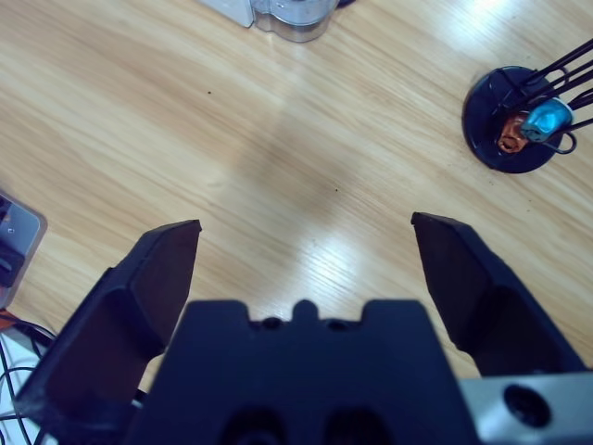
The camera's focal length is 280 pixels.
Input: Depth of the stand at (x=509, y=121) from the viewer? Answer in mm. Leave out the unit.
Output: 253
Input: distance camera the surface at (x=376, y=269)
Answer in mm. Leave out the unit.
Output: 288
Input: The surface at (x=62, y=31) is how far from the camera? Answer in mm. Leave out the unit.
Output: 268
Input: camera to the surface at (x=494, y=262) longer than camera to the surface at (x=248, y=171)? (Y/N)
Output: N
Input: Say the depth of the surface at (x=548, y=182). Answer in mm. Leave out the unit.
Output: 291
